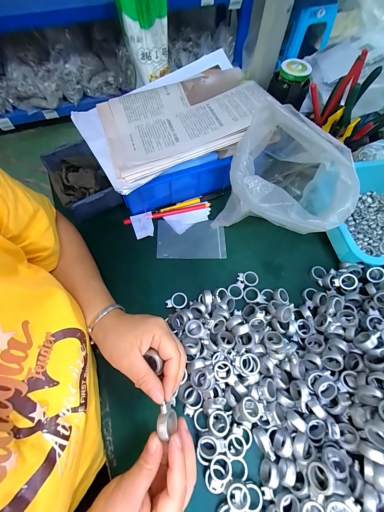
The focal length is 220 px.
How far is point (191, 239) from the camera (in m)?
0.41
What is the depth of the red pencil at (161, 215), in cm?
43.4
